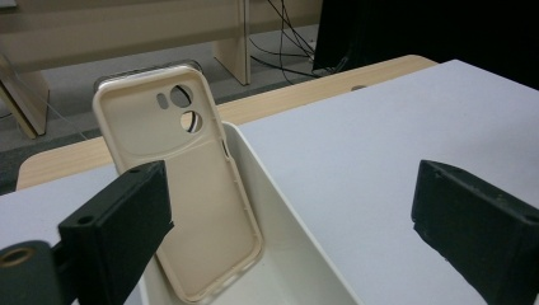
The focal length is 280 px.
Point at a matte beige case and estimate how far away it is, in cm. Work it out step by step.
Location: (154, 104)
Edge pixels: (140, 73), (224, 283)
Apparent size = √((224 − 140)² + (283 − 73)²) = 226 px
Physical size ≈ 17.6 cm
Depth = focal length × physical size ÷ apparent size = 280 × 17.6 ÷ 226 = 21.8 cm
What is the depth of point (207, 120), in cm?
22.1
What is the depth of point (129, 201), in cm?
7.1
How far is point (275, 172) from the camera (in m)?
0.329
